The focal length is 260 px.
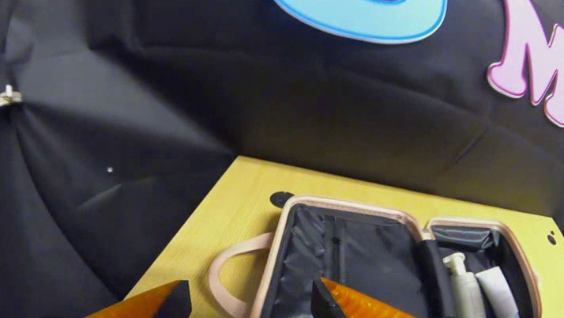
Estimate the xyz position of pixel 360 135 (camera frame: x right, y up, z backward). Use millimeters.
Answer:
(151, 51, -466)

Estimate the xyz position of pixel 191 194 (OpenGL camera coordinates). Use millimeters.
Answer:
(-203, -92, -540)

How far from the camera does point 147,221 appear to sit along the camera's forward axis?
1.538 ft

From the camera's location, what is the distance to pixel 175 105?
18.34 inches

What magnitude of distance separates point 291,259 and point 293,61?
332 millimetres

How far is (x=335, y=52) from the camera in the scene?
357mm

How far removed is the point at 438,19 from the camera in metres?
0.281

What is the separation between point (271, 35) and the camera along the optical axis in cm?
35.1

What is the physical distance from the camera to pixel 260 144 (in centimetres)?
53.0

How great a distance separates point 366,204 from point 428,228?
0.124 m

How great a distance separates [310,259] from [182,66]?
0.415 m

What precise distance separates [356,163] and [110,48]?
22.63 inches

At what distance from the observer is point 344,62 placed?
0.366 metres

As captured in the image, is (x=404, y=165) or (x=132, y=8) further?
(x=404, y=165)

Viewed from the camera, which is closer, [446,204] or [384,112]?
[384,112]

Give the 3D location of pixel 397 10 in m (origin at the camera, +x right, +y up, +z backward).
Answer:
(0.179, 0.249, -0.287)

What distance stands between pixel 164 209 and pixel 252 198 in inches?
8.07

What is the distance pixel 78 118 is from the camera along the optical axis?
383 mm

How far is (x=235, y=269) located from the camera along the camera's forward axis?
1.043 ft

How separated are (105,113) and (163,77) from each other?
152mm

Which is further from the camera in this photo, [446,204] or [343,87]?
[446,204]
